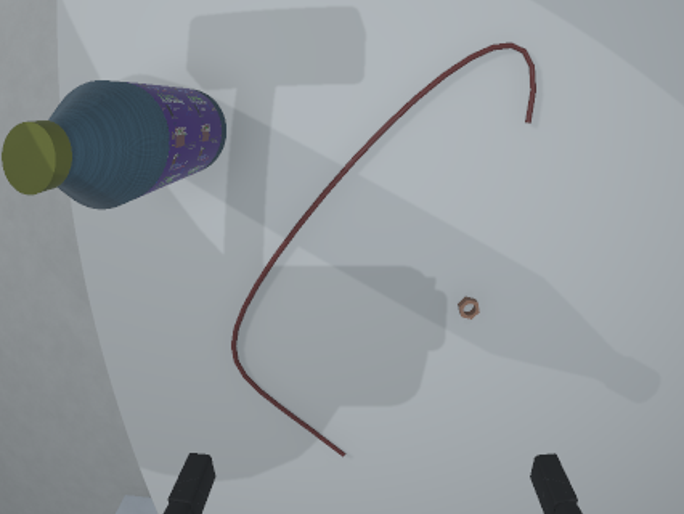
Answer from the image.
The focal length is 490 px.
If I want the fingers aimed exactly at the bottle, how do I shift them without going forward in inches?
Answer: Left 4.7 in, up 3.9 in
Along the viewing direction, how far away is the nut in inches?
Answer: 16.0 in
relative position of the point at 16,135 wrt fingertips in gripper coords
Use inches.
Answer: Left 5.7 in, up 4.3 in, forward 1.9 in
